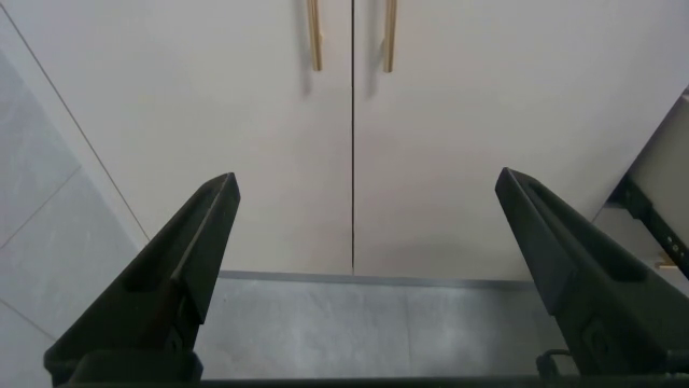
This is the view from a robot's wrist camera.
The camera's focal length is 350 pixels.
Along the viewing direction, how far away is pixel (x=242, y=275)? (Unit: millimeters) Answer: 776mm
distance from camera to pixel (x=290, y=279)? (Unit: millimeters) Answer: 785mm
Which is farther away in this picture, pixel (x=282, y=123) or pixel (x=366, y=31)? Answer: Pixel (x=282, y=123)
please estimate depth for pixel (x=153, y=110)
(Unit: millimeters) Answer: 448mm
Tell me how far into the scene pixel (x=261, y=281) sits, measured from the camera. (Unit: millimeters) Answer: 784mm
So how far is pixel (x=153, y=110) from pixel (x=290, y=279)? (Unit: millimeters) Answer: 463mm
